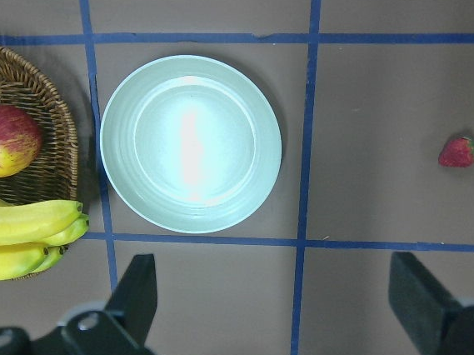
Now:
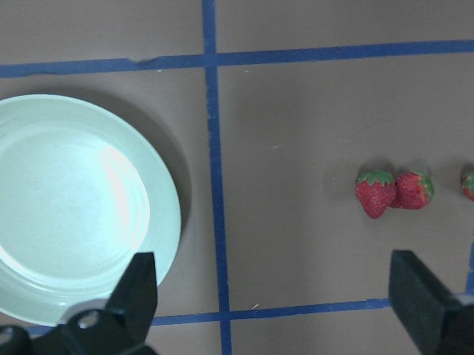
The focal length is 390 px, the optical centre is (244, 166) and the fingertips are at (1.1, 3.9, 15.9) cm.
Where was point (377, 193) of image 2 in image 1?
[433, 151]
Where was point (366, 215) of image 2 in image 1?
[422, 169]
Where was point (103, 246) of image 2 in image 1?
[220, 174]
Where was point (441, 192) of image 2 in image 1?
out of view
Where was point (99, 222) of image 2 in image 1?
[219, 156]
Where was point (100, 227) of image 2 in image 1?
[219, 160]
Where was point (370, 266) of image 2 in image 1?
[421, 213]
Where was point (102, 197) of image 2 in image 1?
[223, 137]
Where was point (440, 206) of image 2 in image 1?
out of view
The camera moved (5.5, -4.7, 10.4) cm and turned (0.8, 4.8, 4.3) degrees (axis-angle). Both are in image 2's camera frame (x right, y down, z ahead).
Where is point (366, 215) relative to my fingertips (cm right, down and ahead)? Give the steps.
Same point in image 1: (422, 169)
Lens distortion: small
Without the rotation = (422, 169) rotated by (-0.8, -4.8, -4.3) degrees = (384, 163)
Disparity in y = 163 - 215 = -52 px
Pixels from centre = 163 - 166 = -3 px
Depth = (focal length * move down - pixels from centre * move ahead) / disparity = (390 * (-4.7) - (-3) * 10.4) / (-52) = (-1833 - (-31.2)) / (-52) = -1801.8 / (-52) = 34.6 cm
Right of the camera = (x - centre x) * depth / focal length = (366 - 244) * 34.6 / 390 = 10.8 cm
Down from the camera = (y - centre y) * depth / focal length = (215 - 166) * 34.6 / 390 = 4.3 cm
Offset = (right, down, depth) - fingertips = (10.8, 4.3, 34.6) - (1.1, 3.9, 15.9) = (9.7, 0.4, 18.7) cm
Would closing now pinch that exact spot? no
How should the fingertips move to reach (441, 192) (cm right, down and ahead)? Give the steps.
Same point in image 1: out of view, so can't triangulate
Depth by eye: about 34.8 cm
Right of the camera = (x - centre x) * depth / focal length = (441 - 244) * 34.8 / 390 = 17.6 cm
Down from the camera = (y - centre y) * depth / focal length = (192 - 166) * 34.8 / 390 = 2.3 cm
Offset = (right, down, depth) - fingertips = (17.6, 2.3, 34.8) - (1.1, 3.9, 15.9) = (16.5, -1.6, 18.9) cm
Would closing now pinch that exact spot? no
